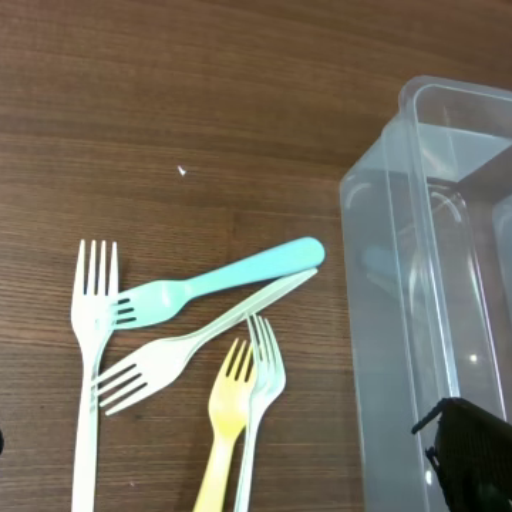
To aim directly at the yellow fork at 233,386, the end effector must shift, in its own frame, down.
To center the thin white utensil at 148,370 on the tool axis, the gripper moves 40 millimetres left and 106 millimetres down.
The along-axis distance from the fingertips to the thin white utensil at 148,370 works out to 142 millimetres.
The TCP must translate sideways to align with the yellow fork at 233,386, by 11 millimetres right.
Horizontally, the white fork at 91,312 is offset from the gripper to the left.
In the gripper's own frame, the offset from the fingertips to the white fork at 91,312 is 74 millimetres left, 77 millimetres down and 160 millimetres forward.
